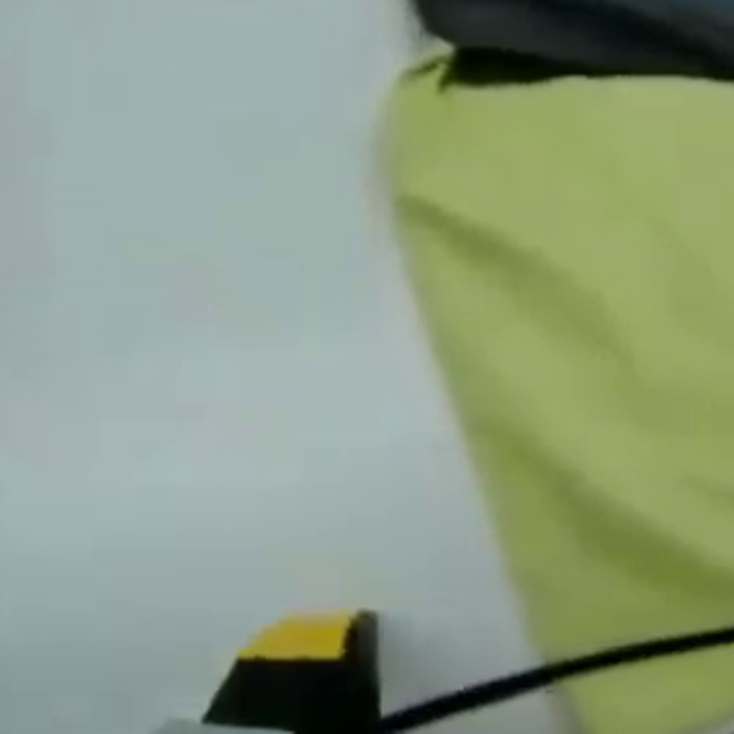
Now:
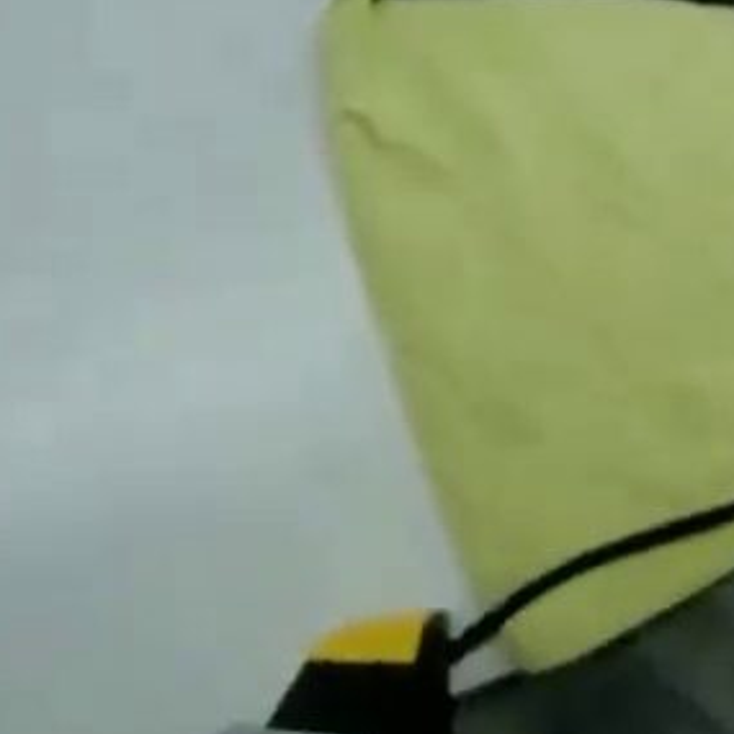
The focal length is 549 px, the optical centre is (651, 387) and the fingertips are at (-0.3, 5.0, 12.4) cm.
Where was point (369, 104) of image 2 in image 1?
[438, 194]
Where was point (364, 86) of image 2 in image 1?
[432, 175]
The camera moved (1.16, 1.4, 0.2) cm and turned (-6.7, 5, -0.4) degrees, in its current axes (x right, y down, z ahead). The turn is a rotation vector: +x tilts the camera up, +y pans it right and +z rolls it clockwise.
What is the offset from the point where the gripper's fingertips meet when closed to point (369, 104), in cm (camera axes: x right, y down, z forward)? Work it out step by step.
Match in image 1: (438, 194)
Lens distortion: too large to triangulate
Depth ≈ 14.3 cm
Right of the camera ≈ -9.1 cm
Down from the camera ≈ -9.2 cm
Offset = (right, down, depth) − fingertips = (-9.1, -9.2, 14.3) − (-0.3, 5.0, 12.4) = (-8.8, -14.2, 1.9) cm
Between the fingers? no
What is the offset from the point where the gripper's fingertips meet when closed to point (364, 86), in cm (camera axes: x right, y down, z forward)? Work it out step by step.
Match in image 1: (432, 175)
Lens distortion: too large to triangulate
Depth ≈ 14.4 cm
Right of the camera ≈ -9.6 cm
Down from the camera ≈ -10.0 cm
Offset = (right, down, depth) − fingertips = (-9.6, -10.0, 14.4) − (-0.3, 5.0, 12.4) = (-9.3, -15.0, 2.0) cm
Between the fingers? no
